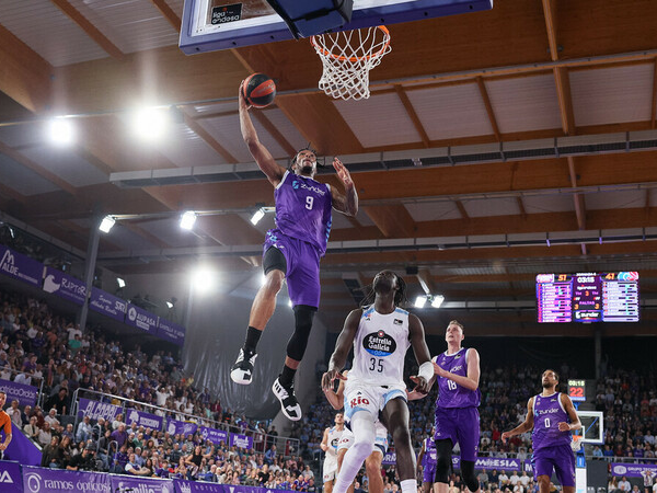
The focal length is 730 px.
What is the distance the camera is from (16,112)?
18.2 meters

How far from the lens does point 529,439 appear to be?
31.0 meters

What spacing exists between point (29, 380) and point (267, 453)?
36.3 ft

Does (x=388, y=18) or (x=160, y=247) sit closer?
(x=388, y=18)

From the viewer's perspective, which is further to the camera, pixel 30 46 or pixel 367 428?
pixel 30 46

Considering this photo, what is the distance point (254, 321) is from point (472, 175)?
14.5 metres

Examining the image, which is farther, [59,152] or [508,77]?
[59,152]

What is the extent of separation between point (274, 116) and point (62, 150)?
25.1 feet

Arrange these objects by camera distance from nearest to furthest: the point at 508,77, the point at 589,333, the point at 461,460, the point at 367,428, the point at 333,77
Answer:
1. the point at 367,428
2. the point at 461,460
3. the point at 333,77
4. the point at 508,77
5. the point at 589,333

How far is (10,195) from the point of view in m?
25.8

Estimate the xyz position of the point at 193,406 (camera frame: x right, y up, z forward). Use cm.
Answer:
(-495, -588, 2684)

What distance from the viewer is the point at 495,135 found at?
18.2 metres

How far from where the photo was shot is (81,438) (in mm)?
17902

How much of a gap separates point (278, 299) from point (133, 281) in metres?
6.55

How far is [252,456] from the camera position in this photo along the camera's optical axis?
25.2 m

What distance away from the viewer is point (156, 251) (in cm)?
2871

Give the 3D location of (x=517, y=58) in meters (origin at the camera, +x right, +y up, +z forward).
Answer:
(3.63, 3.61, 13.88)

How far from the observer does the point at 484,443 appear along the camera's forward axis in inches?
1230

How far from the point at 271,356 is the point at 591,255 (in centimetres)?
1457

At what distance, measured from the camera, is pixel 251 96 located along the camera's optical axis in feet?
22.9

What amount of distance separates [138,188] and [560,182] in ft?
42.8

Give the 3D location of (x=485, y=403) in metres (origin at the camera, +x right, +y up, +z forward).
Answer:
(7.69, -7.68, 35.37)

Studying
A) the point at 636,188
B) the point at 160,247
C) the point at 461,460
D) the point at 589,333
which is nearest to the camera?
the point at 461,460
